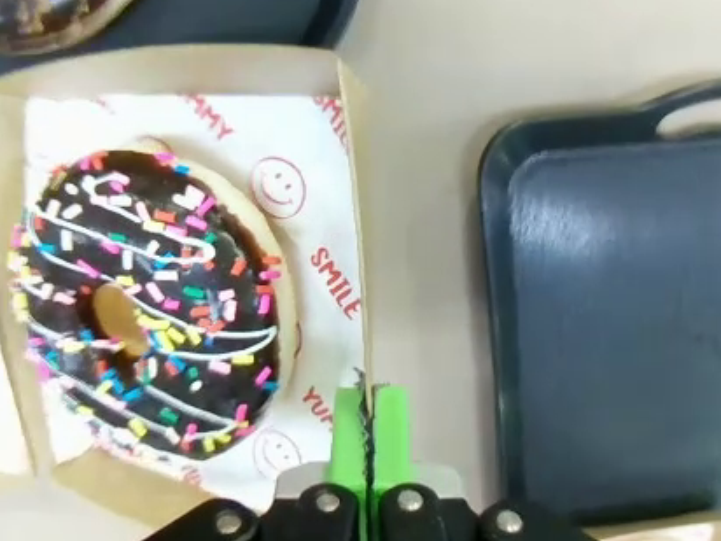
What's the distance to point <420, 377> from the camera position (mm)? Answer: about 343 mm
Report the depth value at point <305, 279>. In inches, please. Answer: about 6.6 in
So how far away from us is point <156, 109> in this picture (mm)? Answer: about 168 mm
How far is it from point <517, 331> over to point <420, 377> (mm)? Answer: about 58 mm
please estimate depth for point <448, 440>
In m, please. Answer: about 0.351 m
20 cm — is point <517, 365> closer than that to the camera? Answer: no
